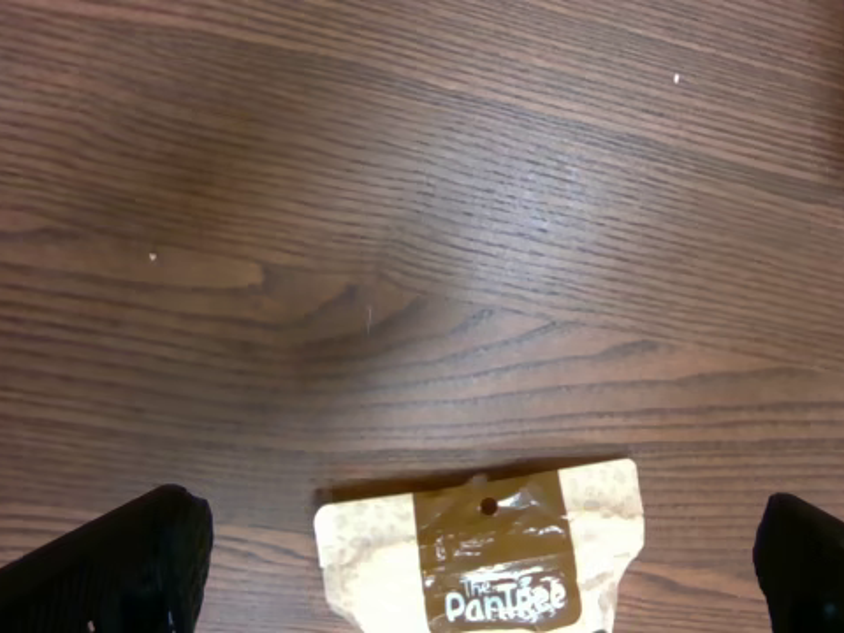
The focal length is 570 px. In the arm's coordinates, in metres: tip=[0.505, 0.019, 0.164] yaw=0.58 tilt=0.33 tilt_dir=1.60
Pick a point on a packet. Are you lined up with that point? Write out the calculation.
Packet: pixel (486, 556)
Where the gripper would land: (407, 329)
Error right in the picture ≈ 0.034 m
Error up in the picture ≈ -0.106 m
Picture right, in the arm's axes = (cos(yaw), sin(yaw)) = (cos(0.58), sin(0.58)) = (0.836, 0.548)
Picture up, in the arm's axes = (-sin(yaw), cos(yaw)) = (-0.548, 0.836)
Move = error right · picture right + error up · picture up = 0.034 · (0.836, 0.548) + (-0.106) · (-0.548, 0.836) = (0.087, -0.070) m
New position = tip + move = (0.505, 0.019) + (0.087, -0.070) = (0.592, -0.051) m
Distance to move = √(0.087² + (-0.070)²) = 0.112 m
Lined up (within 0.02 m)? 0.112 ≥ 0.02, so no
